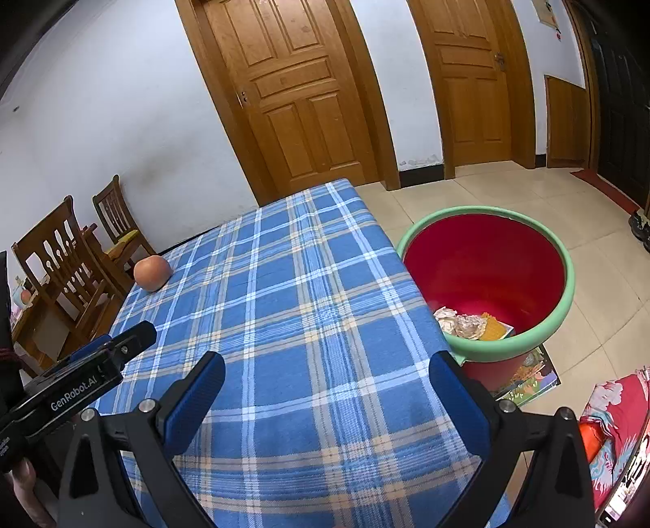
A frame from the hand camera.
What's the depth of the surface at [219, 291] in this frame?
~32.9 centimetres
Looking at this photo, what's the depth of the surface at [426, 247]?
~36.1 centimetres
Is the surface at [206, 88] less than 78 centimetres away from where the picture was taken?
no
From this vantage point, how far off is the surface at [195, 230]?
~170.9 centimetres
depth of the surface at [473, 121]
~139.4 centimetres
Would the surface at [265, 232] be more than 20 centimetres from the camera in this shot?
yes
